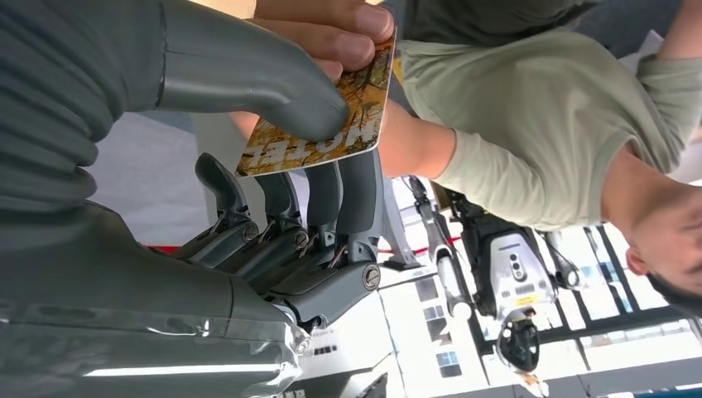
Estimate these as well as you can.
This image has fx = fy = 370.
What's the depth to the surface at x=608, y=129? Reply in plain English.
The distance between the lens and the surface at x=608, y=129 is 0.576 m.
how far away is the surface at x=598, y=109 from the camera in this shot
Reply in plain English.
In this image, the depth of the surface at x=598, y=109 is roughly 0.581 m.
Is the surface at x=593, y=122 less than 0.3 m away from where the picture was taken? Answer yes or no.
No
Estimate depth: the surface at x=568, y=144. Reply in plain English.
The surface at x=568, y=144 has a depth from the camera of 0.576 m.
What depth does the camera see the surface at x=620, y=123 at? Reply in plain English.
The camera is separated from the surface at x=620, y=123 by 0.576 m.
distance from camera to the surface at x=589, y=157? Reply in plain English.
Measured from the camera, the surface at x=589, y=157 is 0.578 m away.
